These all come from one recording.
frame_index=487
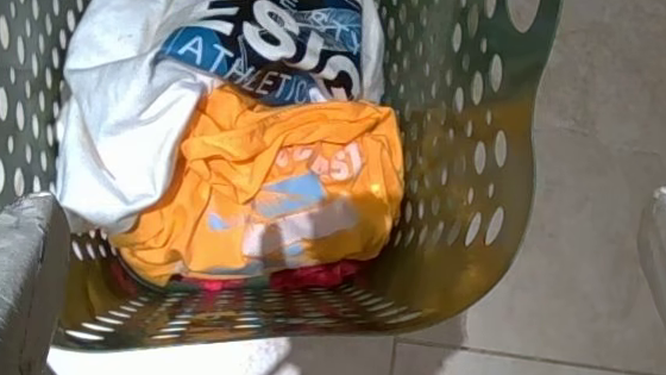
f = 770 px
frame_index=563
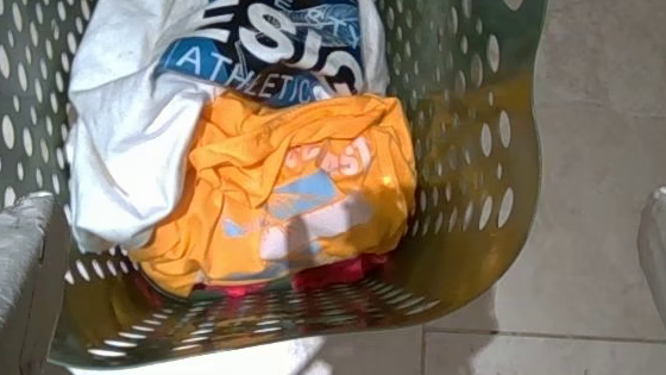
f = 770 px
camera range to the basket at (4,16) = 17.1 inches
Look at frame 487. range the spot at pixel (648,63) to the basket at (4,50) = 21.3 inches
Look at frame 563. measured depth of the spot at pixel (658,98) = 27.0 inches
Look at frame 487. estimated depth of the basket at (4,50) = 16.4 inches
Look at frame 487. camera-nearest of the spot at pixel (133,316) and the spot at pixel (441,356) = the spot at pixel (133,316)
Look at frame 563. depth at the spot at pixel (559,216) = 26.3 inches
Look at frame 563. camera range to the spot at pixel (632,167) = 26.7 inches
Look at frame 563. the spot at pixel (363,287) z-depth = 21.0 inches
